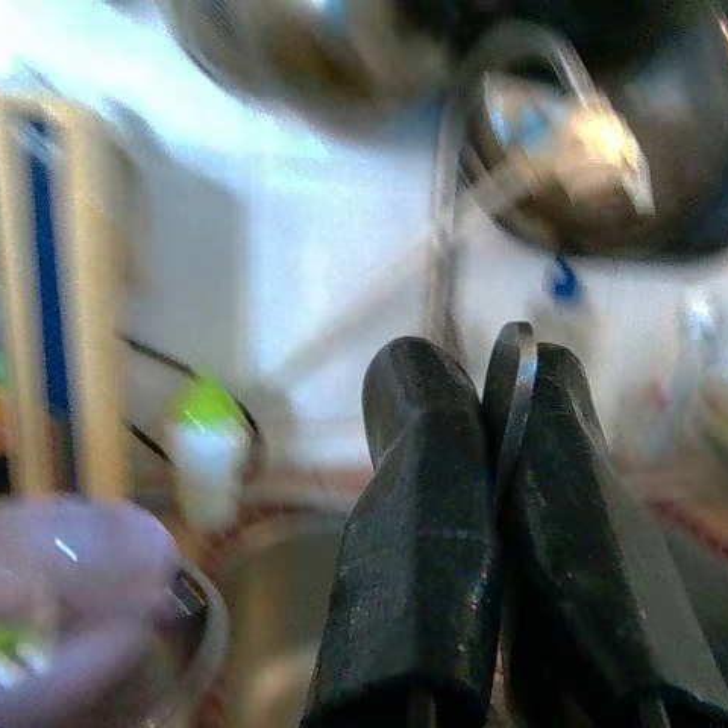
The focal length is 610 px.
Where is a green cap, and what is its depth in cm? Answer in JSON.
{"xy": [207, 408], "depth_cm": 44.2}
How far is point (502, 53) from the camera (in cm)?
49.2
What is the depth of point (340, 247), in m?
0.551
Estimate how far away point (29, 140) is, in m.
0.309
